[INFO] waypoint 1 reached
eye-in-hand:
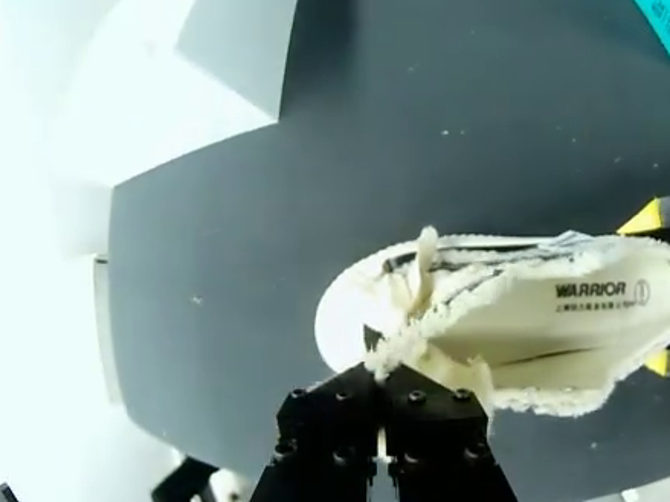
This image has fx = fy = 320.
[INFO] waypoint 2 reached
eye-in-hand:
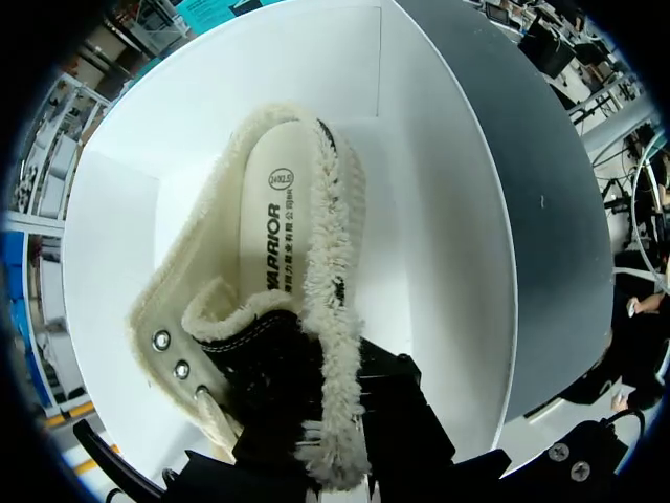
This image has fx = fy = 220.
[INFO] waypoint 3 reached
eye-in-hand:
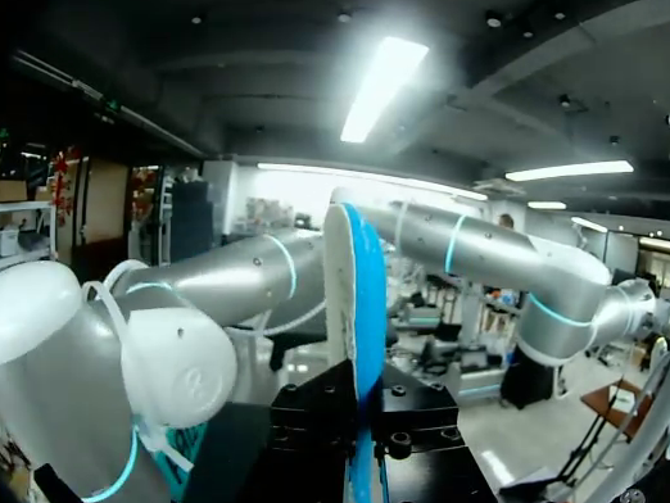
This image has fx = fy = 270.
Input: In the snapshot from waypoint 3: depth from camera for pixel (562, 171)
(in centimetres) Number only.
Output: 258.3
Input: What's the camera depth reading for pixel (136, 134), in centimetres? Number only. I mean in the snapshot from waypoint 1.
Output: 28.9
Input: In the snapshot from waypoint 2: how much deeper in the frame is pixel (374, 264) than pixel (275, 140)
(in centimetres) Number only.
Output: 8.1
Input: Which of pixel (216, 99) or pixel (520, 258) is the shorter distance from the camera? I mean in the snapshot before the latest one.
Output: pixel (216, 99)
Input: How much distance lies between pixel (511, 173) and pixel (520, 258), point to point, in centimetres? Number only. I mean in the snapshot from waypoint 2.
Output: 9.1
